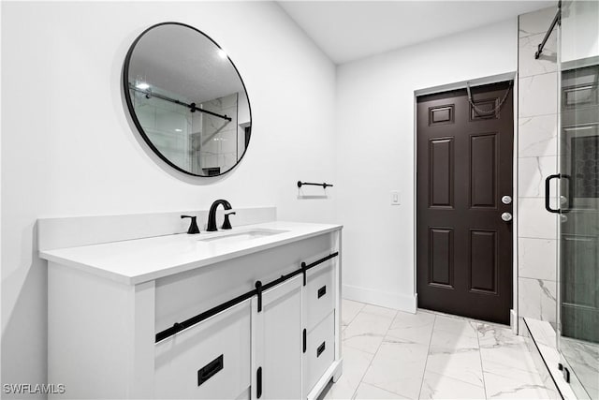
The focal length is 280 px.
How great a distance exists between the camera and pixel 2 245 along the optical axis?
0.81 m

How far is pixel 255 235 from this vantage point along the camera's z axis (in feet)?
4.88

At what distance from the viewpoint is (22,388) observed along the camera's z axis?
0.84 m

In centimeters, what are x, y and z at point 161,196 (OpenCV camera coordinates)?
(-60, -2, 124)

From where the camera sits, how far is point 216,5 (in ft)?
4.91

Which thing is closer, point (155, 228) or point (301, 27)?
point (155, 228)

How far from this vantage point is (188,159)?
4.42 feet

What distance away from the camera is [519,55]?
81.9 inches

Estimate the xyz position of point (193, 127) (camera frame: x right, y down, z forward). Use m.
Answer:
(-0.52, -0.35, 1.38)

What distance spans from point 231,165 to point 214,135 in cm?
19

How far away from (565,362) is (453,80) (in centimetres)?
199

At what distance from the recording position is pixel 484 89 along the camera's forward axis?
2289 mm

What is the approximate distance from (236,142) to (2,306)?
3.73ft

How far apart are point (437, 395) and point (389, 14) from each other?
2419 mm

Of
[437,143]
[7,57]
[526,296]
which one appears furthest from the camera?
[437,143]

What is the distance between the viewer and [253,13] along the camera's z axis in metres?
1.75

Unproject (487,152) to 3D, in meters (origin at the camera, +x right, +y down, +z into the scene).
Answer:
(1.50, -0.38, 2.26)

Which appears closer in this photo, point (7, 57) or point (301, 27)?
point (7, 57)

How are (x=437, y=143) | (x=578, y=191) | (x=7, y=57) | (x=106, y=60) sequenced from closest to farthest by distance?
(x=7, y=57) → (x=106, y=60) → (x=578, y=191) → (x=437, y=143)

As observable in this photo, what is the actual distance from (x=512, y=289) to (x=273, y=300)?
6.85 ft

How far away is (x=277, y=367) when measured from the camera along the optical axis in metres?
1.09

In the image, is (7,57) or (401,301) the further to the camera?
(401,301)

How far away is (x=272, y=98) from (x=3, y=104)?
138 cm
